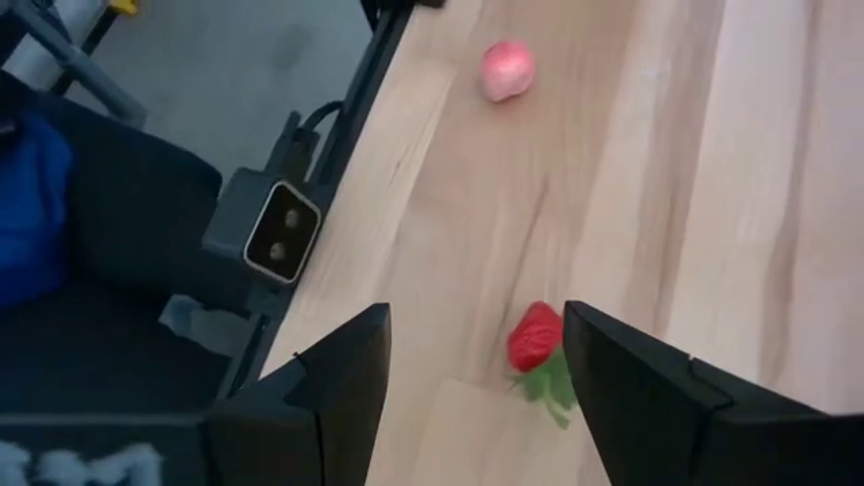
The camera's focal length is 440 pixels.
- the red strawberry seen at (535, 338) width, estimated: 1.8 cm
